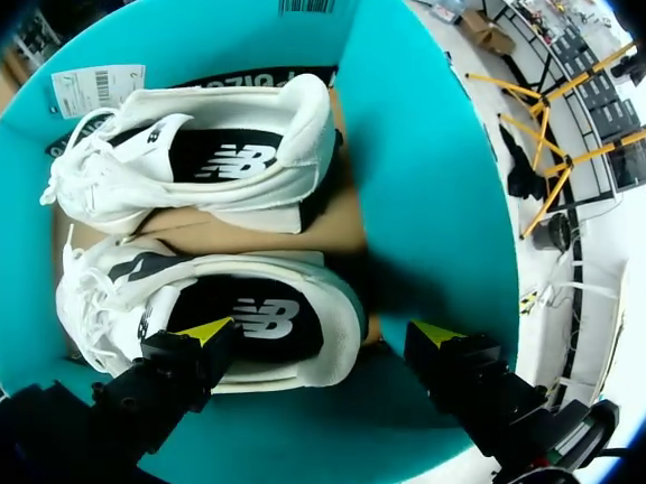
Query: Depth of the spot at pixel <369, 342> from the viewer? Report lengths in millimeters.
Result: 200mm
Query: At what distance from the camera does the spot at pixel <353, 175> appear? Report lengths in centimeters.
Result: 21.3cm
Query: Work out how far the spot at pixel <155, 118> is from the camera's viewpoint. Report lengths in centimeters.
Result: 11.1cm
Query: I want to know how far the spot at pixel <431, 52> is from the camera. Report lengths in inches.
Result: 3.0in
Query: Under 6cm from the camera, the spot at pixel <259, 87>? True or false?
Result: False
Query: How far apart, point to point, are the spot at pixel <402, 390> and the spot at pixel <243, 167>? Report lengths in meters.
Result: 0.184m
